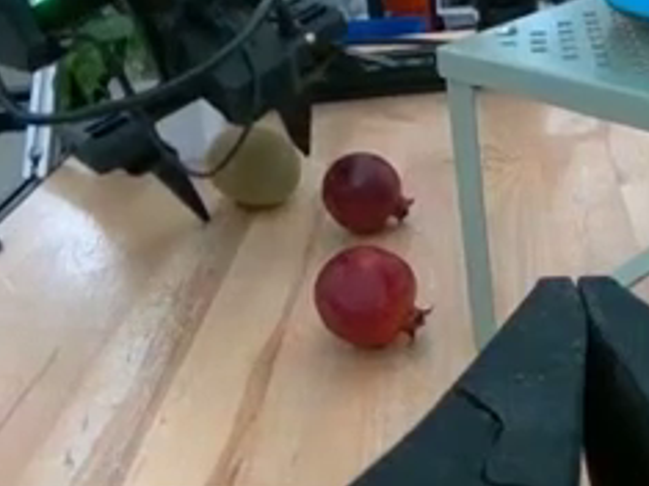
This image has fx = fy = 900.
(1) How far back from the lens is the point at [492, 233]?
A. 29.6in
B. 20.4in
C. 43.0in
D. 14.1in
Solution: B
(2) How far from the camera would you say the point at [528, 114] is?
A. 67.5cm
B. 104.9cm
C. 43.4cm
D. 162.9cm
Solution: A
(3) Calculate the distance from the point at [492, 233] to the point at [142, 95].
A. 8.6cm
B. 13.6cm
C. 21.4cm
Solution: C
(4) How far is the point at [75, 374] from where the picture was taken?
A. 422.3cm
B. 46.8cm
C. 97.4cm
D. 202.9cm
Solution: B
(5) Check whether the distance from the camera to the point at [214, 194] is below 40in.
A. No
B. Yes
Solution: B
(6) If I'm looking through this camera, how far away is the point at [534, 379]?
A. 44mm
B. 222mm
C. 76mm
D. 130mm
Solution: C
